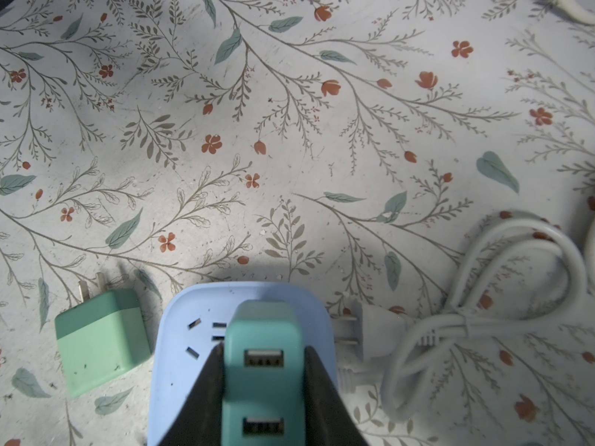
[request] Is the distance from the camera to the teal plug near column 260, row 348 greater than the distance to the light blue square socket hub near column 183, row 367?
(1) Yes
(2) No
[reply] 2
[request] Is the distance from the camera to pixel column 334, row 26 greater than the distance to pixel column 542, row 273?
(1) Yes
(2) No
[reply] 1
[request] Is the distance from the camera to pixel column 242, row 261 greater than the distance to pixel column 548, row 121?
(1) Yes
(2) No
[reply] 2
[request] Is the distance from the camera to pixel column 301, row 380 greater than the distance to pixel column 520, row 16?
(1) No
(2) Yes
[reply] 1
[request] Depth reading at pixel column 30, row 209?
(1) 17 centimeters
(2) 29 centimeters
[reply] 1
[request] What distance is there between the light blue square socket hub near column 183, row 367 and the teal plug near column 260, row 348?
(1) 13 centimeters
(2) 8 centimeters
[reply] 2
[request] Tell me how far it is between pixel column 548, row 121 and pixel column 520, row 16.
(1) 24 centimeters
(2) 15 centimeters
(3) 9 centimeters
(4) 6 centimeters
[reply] 3
